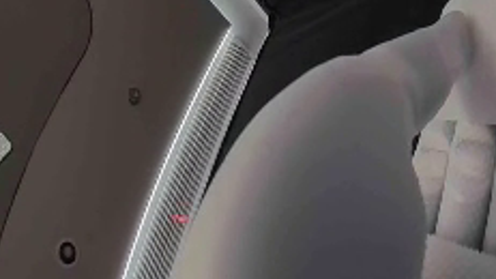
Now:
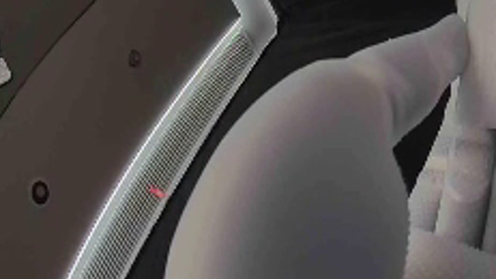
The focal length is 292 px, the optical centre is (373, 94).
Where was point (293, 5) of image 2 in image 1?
out of view
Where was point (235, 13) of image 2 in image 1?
[225, 24]
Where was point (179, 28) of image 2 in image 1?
[173, 54]
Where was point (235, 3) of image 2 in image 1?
[223, 13]
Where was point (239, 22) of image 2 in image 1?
[230, 31]
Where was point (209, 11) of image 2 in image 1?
[199, 29]
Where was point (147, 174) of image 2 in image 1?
[167, 204]
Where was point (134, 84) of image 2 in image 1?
[138, 121]
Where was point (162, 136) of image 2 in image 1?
[175, 163]
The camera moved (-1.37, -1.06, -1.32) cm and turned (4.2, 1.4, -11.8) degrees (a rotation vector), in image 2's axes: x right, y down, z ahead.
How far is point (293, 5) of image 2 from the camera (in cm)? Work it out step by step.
In image 1: out of view, so can't triangulate
Depth by eye: about 160.0 cm
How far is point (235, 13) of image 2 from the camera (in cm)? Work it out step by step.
In image 1: (225, 24)
Lens distortion: too large to triangulate
Depth by eye: about 141.0 cm
